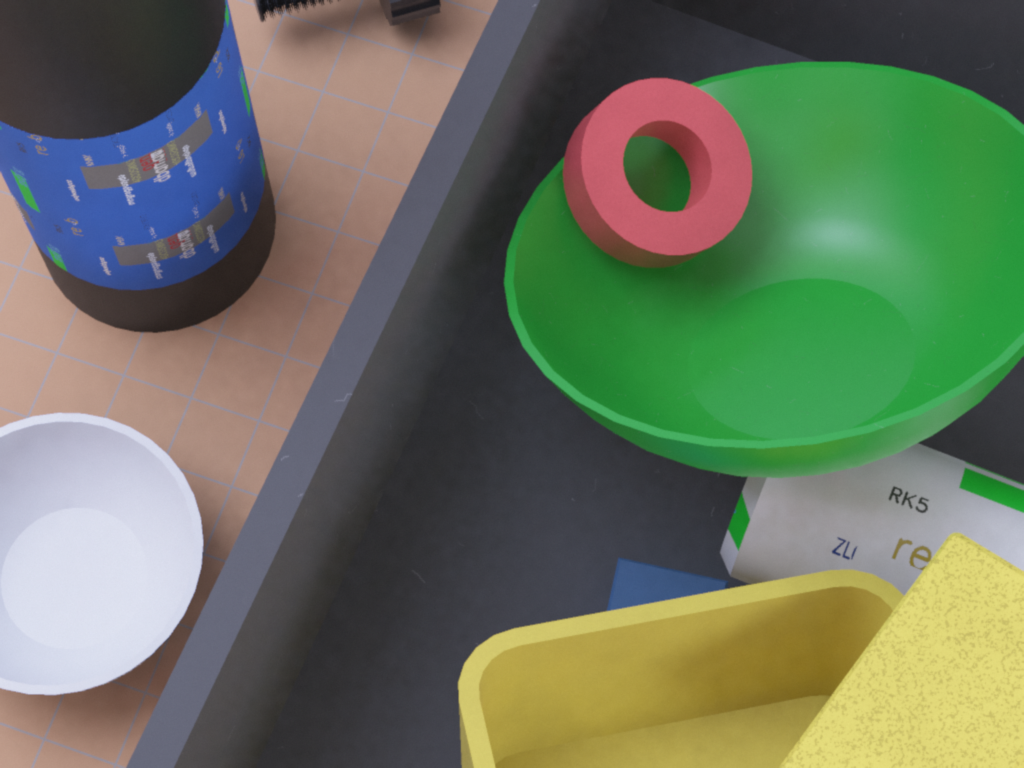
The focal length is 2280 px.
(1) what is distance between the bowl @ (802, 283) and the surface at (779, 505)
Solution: 9.0 centimeters
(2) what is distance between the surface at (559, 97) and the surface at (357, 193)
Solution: 8.4 centimeters
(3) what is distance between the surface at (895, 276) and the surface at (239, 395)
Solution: 23.8 centimeters
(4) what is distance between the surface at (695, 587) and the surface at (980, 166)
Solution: 17.1 centimeters
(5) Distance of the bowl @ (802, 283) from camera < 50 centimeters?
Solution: no
